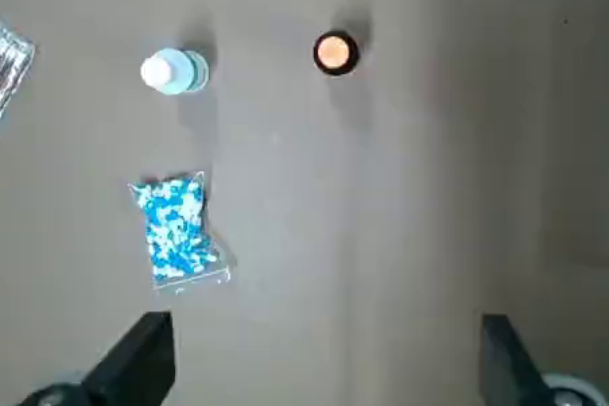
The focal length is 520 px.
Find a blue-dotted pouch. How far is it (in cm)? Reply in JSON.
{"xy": [183, 252], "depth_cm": 61.0}
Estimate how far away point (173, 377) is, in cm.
14.1
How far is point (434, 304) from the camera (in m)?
0.626
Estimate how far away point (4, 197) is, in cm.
61.2
